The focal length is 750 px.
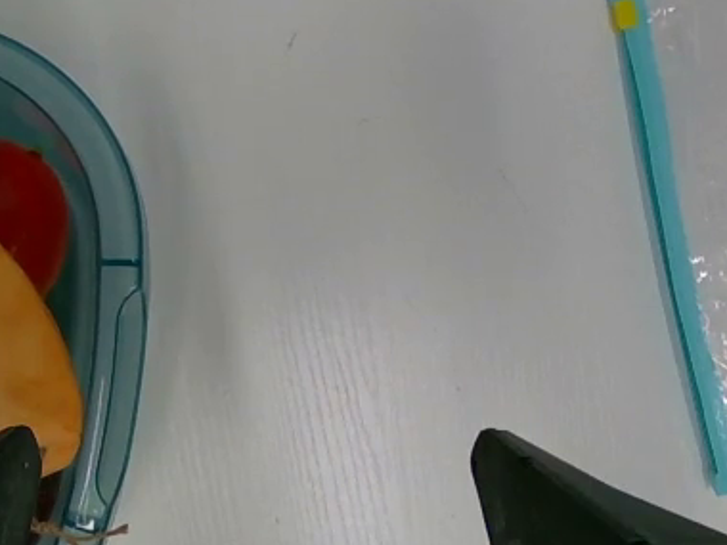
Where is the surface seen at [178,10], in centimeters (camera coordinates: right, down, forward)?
(-8.6, -12.1, 35.1)

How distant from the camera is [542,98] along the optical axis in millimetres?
389

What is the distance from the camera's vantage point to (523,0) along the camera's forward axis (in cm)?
38.8

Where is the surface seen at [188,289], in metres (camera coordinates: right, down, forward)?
(-0.083, 0.008, 0.348)

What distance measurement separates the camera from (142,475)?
0.340m

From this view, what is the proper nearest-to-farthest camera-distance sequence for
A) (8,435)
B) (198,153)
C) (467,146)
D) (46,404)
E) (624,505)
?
(624,505)
(8,435)
(46,404)
(198,153)
(467,146)

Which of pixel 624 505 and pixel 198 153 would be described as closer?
pixel 624 505

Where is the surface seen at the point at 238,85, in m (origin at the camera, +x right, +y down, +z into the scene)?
(-0.060, -0.088, 0.356)

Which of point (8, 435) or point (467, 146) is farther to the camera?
point (467, 146)

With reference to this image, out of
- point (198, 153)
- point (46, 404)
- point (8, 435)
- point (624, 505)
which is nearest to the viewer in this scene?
point (624, 505)

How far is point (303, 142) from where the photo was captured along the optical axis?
362 mm

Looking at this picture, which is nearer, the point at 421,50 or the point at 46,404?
the point at 46,404

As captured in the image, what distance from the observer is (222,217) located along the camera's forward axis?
0.353 m

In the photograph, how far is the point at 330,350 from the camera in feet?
1.186

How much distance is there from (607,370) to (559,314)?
39mm

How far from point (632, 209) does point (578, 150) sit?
0.041 metres

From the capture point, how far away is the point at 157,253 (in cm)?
34.5

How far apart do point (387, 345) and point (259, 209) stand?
0.296 feet

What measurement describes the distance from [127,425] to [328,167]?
0.521 ft

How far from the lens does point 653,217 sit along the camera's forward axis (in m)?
0.401

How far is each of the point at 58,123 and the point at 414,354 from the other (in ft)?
0.644

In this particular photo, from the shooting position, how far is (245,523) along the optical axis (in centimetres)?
35.0

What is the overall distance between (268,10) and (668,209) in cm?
22.2
